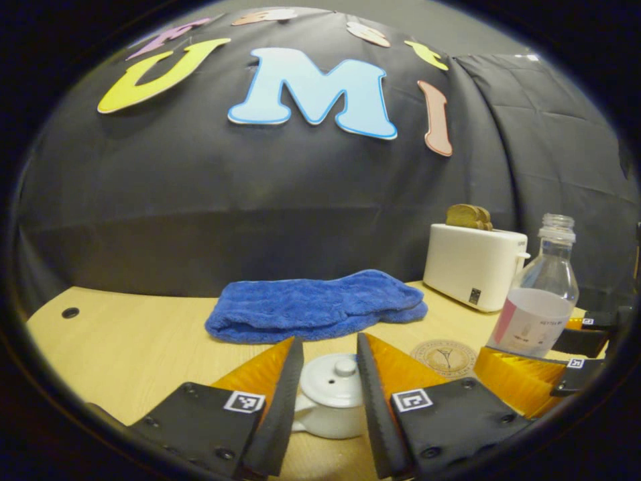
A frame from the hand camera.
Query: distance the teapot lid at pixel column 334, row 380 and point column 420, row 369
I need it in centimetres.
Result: 5.7cm
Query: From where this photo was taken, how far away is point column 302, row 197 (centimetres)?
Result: 40.3cm
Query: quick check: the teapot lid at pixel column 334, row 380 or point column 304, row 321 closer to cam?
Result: The teapot lid at pixel column 334, row 380
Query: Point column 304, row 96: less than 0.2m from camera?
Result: No
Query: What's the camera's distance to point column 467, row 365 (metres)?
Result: 0.167m
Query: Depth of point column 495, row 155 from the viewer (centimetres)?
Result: 51.8cm
